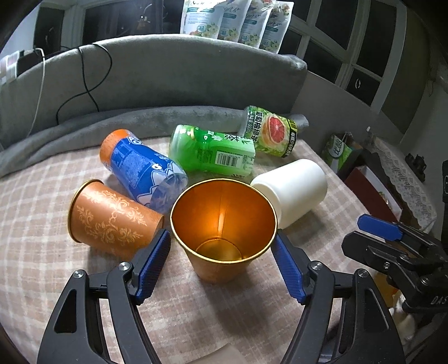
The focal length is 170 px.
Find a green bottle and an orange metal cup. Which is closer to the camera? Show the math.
Green bottle: pixel (198, 149), depth: about 21.7 cm
Orange metal cup: pixel (106, 220), depth: about 11.8 cm
Compare the depths: 11.8 < 21.7
Closer to the camera: orange metal cup
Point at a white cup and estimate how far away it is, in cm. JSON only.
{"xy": [294, 187], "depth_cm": 17.6}
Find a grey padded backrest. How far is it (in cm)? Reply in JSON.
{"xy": [165, 70], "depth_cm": 25.3}
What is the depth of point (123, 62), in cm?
20.7
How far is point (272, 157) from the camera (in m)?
0.33
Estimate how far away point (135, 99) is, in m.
0.27
